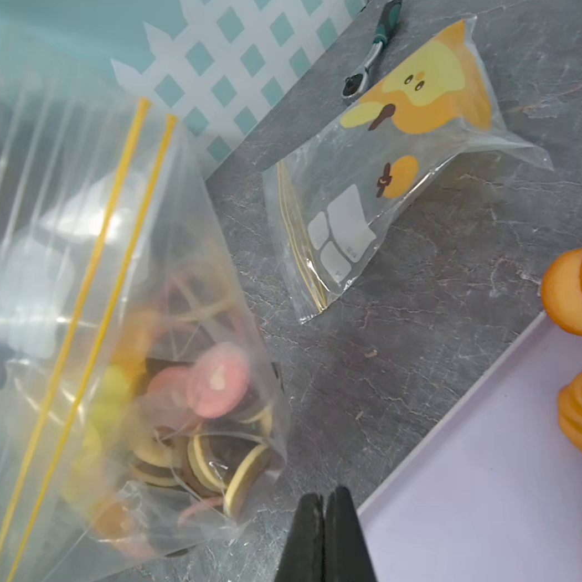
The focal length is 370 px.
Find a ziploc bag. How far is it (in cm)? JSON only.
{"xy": [345, 184], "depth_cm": 29.3}
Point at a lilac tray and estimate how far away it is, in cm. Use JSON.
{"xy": [478, 516], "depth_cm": 18.1}
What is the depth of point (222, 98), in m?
0.563
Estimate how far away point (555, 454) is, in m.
0.177
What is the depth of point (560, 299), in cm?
18.9
